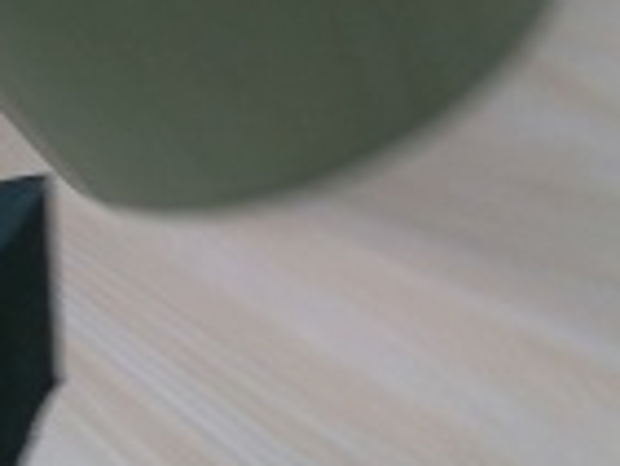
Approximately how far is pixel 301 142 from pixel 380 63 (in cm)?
2.6

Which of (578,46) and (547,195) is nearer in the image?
(547,195)

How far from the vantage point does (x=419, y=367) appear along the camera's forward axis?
7.13 inches

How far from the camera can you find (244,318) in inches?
8.14

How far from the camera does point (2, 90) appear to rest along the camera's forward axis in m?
0.226

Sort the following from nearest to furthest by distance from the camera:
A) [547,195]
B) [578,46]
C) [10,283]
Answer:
1. [10,283]
2. [547,195]
3. [578,46]

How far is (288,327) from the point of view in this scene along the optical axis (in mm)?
200

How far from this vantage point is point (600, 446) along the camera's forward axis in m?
0.157

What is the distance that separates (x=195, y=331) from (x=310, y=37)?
0.223ft

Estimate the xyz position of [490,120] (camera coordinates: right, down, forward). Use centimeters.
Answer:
(4.2, -2.6, 22.2)

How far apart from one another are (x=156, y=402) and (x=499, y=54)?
11.2cm

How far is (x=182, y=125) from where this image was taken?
8.33 inches

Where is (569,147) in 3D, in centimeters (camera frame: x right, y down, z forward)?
(5.6, -1.9, 20.7)

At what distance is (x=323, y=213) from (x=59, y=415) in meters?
0.073

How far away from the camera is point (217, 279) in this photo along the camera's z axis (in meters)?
0.219

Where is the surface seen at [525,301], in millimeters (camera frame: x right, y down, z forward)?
(41, 13, 183)

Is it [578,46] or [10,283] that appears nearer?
[10,283]

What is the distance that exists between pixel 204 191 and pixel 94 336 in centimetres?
4.2

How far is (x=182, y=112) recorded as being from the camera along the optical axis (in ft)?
0.684

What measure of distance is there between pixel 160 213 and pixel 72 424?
0.060m

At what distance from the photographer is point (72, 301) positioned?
0.231m

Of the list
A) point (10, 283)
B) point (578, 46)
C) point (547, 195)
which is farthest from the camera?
point (578, 46)
